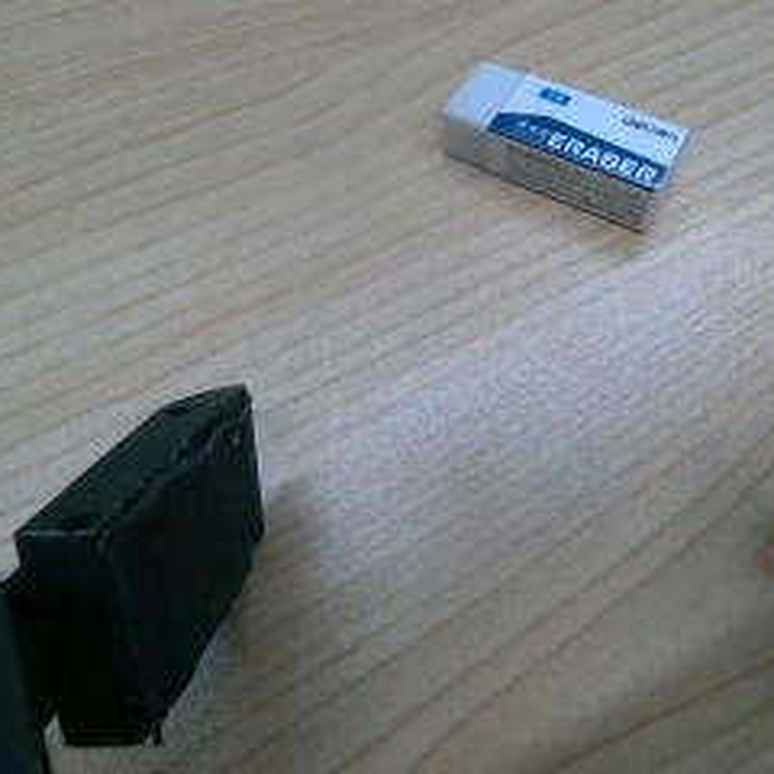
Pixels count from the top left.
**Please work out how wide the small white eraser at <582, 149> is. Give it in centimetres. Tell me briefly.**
The span of the small white eraser at <582, 149> from edge to edge is 1.9 centimetres.

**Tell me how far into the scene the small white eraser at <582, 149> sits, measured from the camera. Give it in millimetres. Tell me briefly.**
From the viewpoint of this photo, the small white eraser at <582, 149> is 124 millimetres away.

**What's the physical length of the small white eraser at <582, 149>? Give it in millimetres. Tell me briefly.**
End to end, the small white eraser at <582, 149> spans about 43 millimetres.

